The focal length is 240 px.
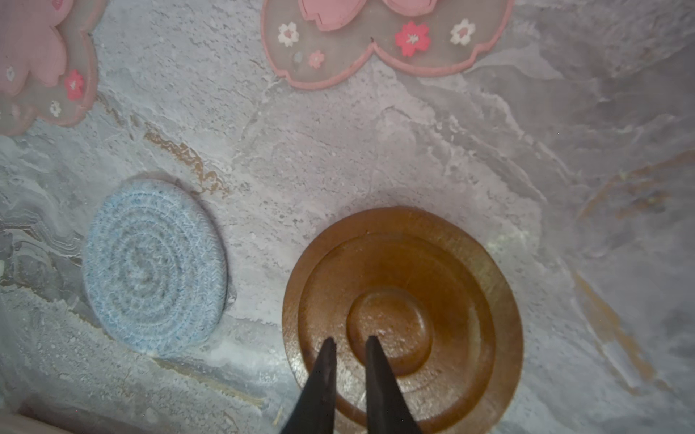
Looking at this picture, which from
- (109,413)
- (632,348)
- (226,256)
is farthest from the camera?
(109,413)

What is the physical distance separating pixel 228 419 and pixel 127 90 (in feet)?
0.67

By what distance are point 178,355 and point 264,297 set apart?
2.94 inches

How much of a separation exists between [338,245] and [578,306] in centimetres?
10.6

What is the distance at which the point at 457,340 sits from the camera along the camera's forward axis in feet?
0.36

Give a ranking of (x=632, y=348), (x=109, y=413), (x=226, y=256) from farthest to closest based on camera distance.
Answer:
(x=109, y=413) → (x=226, y=256) → (x=632, y=348)

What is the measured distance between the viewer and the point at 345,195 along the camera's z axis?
0.13 m

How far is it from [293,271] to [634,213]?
14.8 centimetres

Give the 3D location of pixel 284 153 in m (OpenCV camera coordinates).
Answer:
(-0.035, -0.030, 0.133)

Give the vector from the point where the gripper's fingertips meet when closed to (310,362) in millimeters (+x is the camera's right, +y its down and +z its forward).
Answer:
(-19, 21, 30)

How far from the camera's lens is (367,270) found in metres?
0.12

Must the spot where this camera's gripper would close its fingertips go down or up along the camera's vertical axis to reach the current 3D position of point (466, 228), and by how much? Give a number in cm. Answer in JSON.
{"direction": "up", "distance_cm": 4.3}

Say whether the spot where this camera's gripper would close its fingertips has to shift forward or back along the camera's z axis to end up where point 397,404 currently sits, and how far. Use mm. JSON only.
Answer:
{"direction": "back", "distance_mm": 32}

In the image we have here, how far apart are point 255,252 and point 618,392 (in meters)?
0.18

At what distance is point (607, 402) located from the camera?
0.339ft

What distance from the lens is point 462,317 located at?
10.8cm

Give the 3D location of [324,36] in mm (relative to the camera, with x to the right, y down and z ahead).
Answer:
(-13, -84, 125)

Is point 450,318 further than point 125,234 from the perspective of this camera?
No

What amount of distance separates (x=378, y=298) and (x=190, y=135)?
14.1 centimetres

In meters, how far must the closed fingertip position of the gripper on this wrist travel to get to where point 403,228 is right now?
0.05

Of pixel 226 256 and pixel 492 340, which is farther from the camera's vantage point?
pixel 226 256

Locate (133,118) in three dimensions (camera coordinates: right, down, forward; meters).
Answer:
(-0.139, -0.056, 0.157)

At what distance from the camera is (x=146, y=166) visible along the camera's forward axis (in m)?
0.16

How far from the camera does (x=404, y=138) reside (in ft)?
0.39

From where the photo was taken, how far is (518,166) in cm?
10.7

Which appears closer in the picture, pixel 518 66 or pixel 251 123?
pixel 518 66

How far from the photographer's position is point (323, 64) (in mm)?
123
